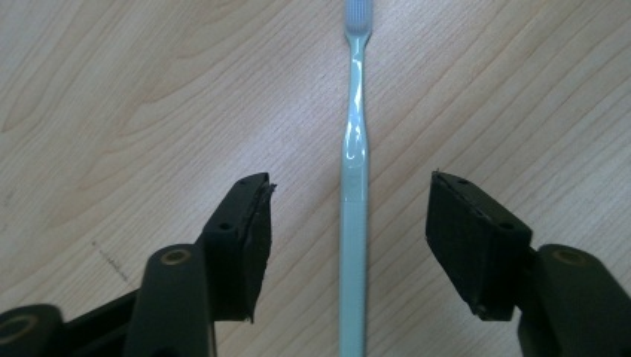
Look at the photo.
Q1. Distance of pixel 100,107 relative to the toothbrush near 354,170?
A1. 0.139 meters

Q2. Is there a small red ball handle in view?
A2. no

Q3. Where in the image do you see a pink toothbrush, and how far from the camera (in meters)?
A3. no pink toothbrush in this image

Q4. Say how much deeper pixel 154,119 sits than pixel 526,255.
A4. 0.098 meters

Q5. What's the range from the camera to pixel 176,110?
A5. 0.165 meters

